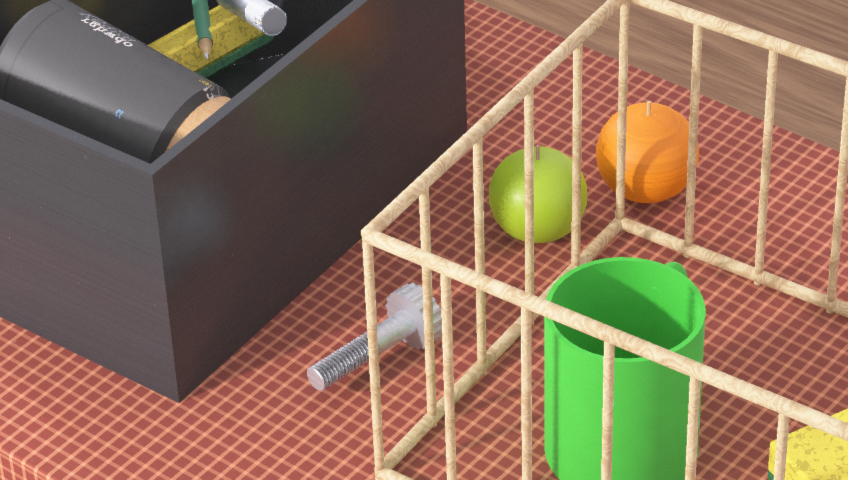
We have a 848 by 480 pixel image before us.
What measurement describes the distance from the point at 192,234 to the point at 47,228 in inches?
3.67

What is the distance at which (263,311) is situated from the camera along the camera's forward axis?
1.606m

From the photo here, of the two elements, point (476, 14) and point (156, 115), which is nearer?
point (156, 115)

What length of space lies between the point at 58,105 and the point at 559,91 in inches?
15.29

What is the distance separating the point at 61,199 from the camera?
1519 mm

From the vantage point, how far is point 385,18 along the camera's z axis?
1604 mm

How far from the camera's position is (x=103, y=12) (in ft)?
5.558

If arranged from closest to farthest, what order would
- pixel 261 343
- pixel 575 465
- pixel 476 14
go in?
pixel 575 465, pixel 261 343, pixel 476 14

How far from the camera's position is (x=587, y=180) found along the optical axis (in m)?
1.715

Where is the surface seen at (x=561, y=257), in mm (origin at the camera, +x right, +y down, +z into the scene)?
(85, 11, 1656)

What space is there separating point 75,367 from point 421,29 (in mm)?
297

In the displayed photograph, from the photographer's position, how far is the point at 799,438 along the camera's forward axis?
1.483 metres

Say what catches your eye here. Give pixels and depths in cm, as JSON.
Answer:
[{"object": "mug", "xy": [639, 383], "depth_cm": 143.2}]

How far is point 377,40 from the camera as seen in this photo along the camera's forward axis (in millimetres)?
1605

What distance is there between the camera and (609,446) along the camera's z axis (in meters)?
1.375

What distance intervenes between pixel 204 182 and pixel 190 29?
0.711 feet

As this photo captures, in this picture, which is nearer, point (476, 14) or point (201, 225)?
point (201, 225)

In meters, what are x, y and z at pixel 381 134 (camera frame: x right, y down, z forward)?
(-0.026, -0.065, 1.650)
